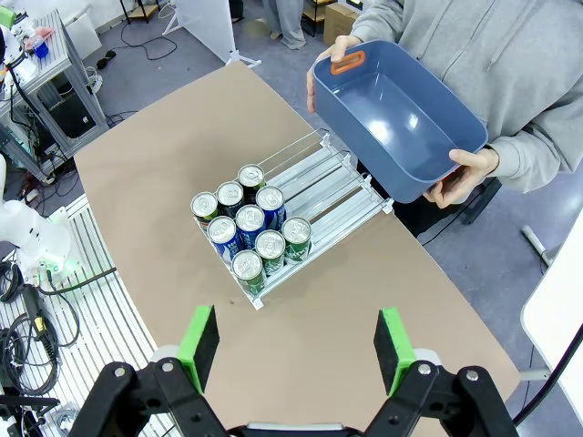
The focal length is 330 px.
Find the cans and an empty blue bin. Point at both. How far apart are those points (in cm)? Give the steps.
Cans: at (250, 228), depth ≈ 56.5 cm
Empty blue bin: at (401, 108), depth ≈ 58.0 cm
Gap across the image ≈ 36.3 cm
Depth gap = 58.0 - 56.5 = 1.5 cm
Total distance = √(gap across the image² + depth gap²) = √(36.3² + 1.5²) = 36.3 cm
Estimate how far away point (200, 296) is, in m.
0.659
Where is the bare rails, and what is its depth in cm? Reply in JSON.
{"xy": [328, 188], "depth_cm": 75.2}
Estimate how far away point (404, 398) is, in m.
0.084
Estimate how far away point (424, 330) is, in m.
0.632
